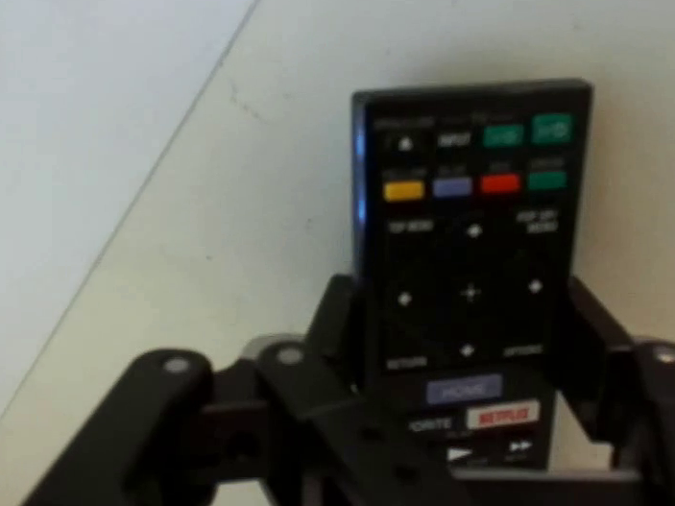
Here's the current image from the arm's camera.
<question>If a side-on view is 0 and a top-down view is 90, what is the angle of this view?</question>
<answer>~65°</answer>
